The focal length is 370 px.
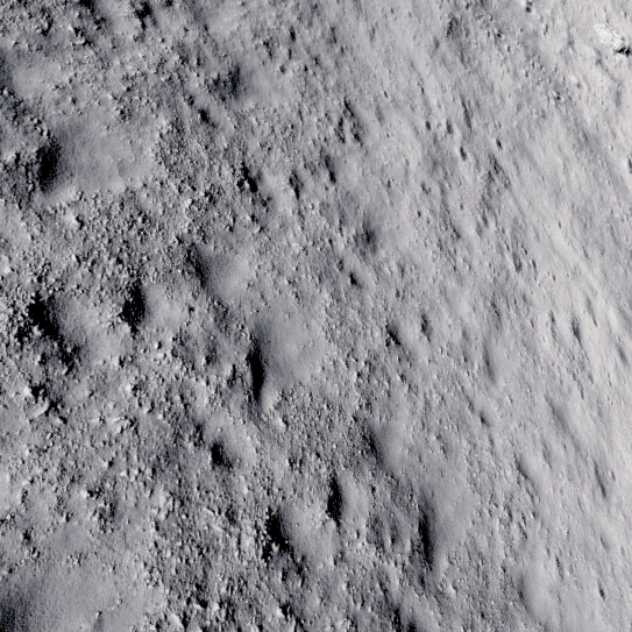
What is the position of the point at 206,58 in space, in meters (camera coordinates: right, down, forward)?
(-2.18, -5.10, 7.14)

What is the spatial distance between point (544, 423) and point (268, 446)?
7.14m

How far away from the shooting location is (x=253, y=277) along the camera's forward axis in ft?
20.3

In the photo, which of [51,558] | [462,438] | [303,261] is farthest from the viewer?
[462,438]

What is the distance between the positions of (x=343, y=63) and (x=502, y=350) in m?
8.41

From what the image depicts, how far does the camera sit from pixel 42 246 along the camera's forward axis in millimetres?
4619

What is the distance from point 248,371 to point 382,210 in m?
5.15

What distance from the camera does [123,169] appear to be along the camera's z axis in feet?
18.1

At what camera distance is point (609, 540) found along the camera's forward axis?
896 centimetres

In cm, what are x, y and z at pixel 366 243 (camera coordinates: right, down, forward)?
(105, -155, 799)

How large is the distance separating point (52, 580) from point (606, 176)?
19.8m

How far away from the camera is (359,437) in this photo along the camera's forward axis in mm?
6388

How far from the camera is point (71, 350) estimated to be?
445 centimetres

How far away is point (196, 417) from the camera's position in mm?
5037

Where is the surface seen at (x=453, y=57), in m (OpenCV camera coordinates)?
(4.79, -9.09, 13.09)

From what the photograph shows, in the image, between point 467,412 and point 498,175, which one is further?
point 498,175

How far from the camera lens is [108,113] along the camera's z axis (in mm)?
5663

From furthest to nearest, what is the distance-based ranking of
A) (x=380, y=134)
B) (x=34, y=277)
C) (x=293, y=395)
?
(x=380, y=134) > (x=293, y=395) > (x=34, y=277)

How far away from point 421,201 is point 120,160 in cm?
704

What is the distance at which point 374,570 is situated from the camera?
5.79 metres

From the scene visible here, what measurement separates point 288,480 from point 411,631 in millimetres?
3005

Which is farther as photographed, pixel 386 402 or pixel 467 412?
pixel 467 412

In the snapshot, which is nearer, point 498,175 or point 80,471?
point 80,471
